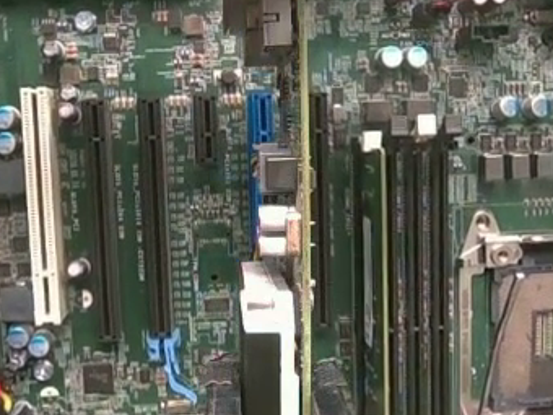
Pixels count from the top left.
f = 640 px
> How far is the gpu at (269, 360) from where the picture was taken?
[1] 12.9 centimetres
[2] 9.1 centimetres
1
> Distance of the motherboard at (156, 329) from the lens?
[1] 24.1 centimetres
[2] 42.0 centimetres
1
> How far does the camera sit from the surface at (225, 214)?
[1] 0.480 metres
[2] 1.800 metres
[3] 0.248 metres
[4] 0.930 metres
3
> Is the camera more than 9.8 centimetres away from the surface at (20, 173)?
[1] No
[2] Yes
2
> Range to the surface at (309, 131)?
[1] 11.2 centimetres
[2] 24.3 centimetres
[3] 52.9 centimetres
2
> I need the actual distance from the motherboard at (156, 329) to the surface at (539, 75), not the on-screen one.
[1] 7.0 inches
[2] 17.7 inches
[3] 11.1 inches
1
